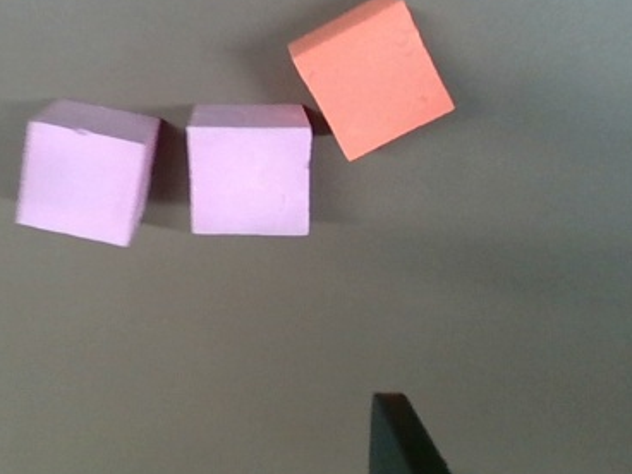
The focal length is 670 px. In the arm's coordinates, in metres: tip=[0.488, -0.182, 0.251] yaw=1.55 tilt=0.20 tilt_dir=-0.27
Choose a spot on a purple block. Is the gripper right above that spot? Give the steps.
Purple block: at (249, 150)
Going straight down, the gripper lands at: (216, 189)
Offset right in the picture ≈ 0.018 m
Offset up in the picture ≈ 0.021 m
Picture right, in the arm's axes = (cos(yaw), sin(yaw)) = (cos(1.55), sin(1.55)) = (0.021, 1.000)
Picture up, in the arm's axes = (-sin(yaw), cos(yaw)) = (-1.000, 0.021)
Move = offset right × picture right + offset up × picture up = 0.018 × (0.021, 1.000) + 0.021 × (-1.000, 0.021) = (-0.021, 0.018) m
Target = tip + move = (0.488, -0.182) + (-0.021, 0.018) = (0.467, -0.164) m
Distance to move = √((-0.021)² + 0.018²) = 0.028 m
Lined up (within 0.02 m)? 0.028 ≥ 0.02, so no
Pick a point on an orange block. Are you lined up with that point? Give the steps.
Orange block: at (368, 71)
Going straight down, the gripper lands at: (216, 189)
Offset right in the picture ≈ 0.076 m
Offset up in the picture ≈ 0.062 m
Picture right, in the arm's axes = (cos(yaw), sin(yaw)) = (cos(1.55), sin(1.55)) = (0.021, 1.000)
Picture up, in the arm's axes = (-sin(yaw), cos(yaw)) = (-1.000, 0.021)
Move = offset right × picture right + offset up × picture up = 0.076 × (0.021, 1.000) + 0.062 × (-1.000, 0.021) = (-0.060, 0.077) m
Target = tip + move = (0.488, -0.182) + (-0.060, 0.077) = (0.428, -0.105) m
Distance to move = √((-0.060)² + 0.077²) = 0.098 m
Lined up (within 0.02 m)? 0.098 ≥ 0.02, so no
